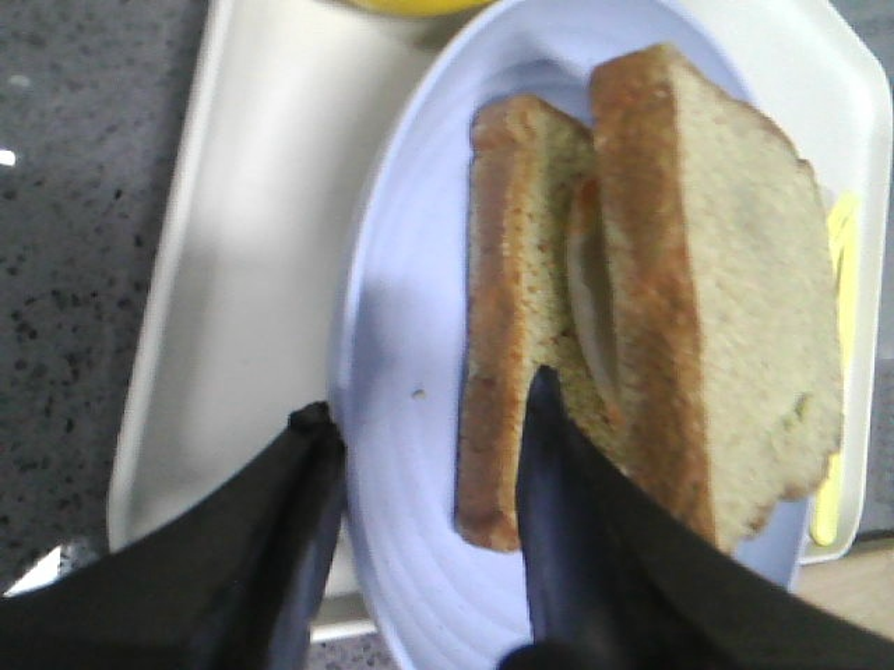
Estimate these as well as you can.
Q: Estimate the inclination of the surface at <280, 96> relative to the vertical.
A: Approx. 90°
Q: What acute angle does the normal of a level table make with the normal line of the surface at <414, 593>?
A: Approx. 34°
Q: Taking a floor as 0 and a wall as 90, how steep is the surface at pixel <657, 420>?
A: Approx. 77°
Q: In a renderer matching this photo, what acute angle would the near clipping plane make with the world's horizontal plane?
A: Approx. 38°
